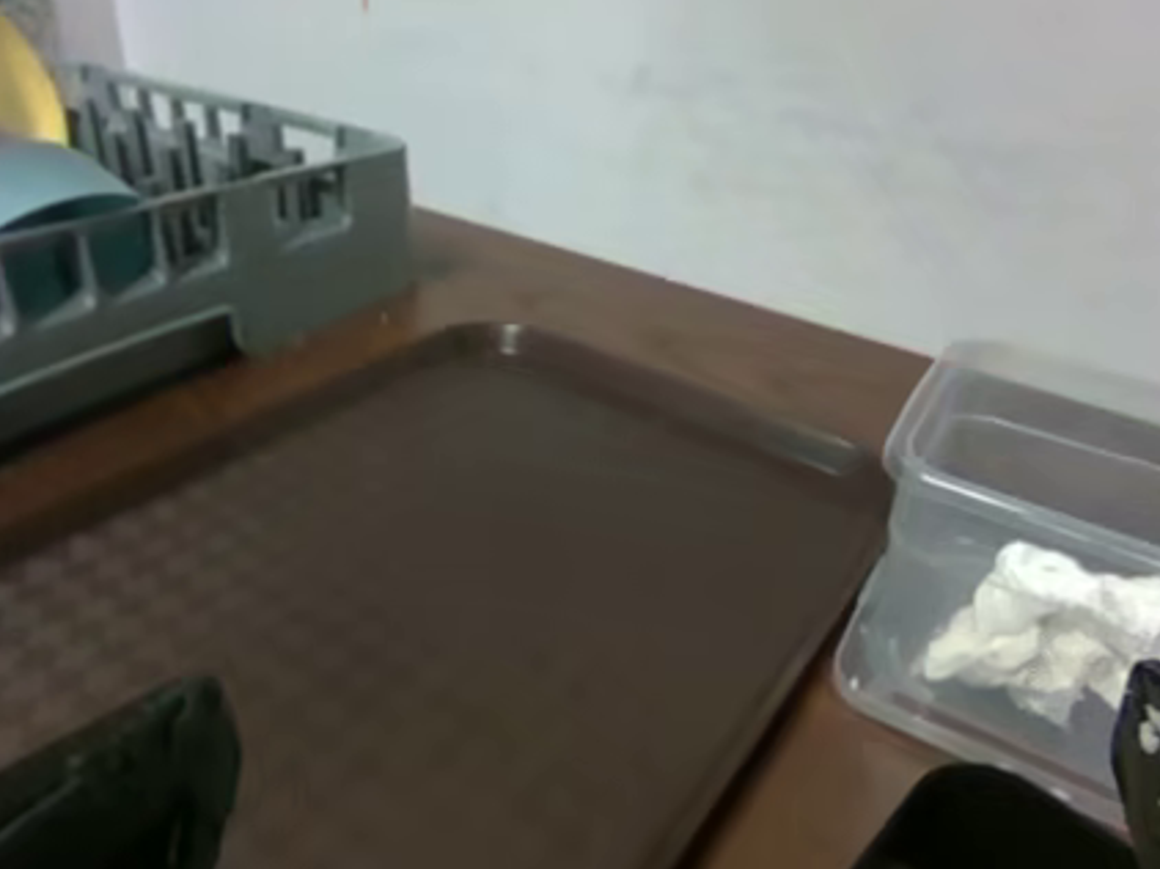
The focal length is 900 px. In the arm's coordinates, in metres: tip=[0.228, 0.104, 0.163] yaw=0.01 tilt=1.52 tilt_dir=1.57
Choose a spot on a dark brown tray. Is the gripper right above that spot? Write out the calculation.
Dark brown tray: pixel (504, 570)
Where the gripper would land: below the picture
Error right in the picture ≈ -0.054 m
Error up in the picture ≈ 0.236 m
Picture right, in the arm's axes = (cos(yaw), sin(yaw)) = (cos(0.01), sin(0.01)) = (1.000, 0.010)
Picture up, in the arm's axes = (-sin(yaw), cos(yaw)) = (-0.010, 1.000)
Move = error right × picture right + error up × picture up = -0.054 × (1.000, 0.010) + 0.236 × (-0.010, 1.000) = (-0.056, 0.235) m
Goal = tip + move = (0.228, 0.104) + (-0.056, 0.235) = (0.172, 0.339) m
Length of the move = √((-0.056)² + 0.235²) = 0.242 m
Lined up (within 0.02 m)? 0.242 ≥ 0.02, so no
